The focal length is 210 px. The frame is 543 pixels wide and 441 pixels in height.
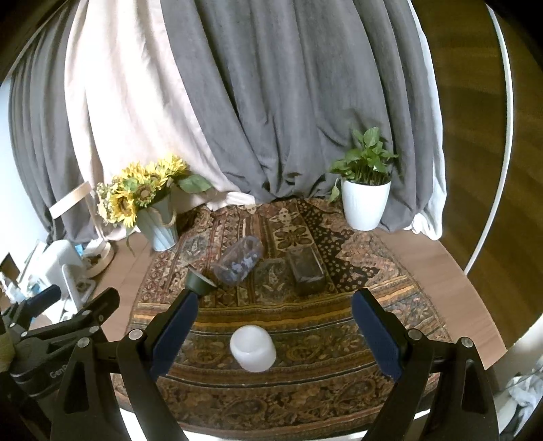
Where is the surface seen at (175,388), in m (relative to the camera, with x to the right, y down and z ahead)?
(-0.167, 0.262, 0.254)

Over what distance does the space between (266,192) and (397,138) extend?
42.0cm

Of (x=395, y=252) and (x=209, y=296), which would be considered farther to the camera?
(x=395, y=252)

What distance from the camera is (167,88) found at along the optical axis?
443 millimetres

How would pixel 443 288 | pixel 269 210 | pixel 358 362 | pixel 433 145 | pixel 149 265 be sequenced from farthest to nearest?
1. pixel 269 210
2. pixel 149 265
3. pixel 433 145
4. pixel 443 288
5. pixel 358 362

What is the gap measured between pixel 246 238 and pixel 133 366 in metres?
0.433

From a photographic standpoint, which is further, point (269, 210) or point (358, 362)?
point (269, 210)

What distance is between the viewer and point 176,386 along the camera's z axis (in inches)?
10.10

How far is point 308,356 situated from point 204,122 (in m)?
0.628

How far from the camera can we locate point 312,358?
295 millimetres

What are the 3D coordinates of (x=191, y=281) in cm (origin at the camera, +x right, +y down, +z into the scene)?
(-16.6, 9.8, 39.5)

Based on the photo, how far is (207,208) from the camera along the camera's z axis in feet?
2.283

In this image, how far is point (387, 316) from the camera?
0.260 feet

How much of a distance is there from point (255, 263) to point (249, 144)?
0.326 meters

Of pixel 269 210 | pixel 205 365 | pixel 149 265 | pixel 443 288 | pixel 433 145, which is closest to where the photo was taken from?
pixel 205 365

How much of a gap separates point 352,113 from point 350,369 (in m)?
0.567

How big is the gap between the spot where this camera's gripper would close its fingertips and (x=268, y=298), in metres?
0.295

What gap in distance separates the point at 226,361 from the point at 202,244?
362mm

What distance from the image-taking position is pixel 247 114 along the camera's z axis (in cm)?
48.3

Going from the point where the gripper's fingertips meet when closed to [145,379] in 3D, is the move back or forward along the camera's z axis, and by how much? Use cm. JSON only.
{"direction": "back", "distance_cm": 8.2}

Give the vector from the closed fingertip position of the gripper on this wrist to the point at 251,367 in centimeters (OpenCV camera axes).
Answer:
(-3.6, 17.2, 14.8)

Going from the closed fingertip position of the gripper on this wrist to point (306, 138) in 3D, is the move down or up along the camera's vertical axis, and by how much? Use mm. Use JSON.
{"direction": "up", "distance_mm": 277}

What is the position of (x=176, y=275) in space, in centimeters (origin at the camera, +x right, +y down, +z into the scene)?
(-24.6, 10.6, 48.6)

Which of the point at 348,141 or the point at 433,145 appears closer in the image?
the point at 433,145

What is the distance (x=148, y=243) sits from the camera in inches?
24.66

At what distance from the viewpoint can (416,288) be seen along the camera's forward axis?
1.195 ft

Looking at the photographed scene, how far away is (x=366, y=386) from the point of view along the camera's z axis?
0.768ft
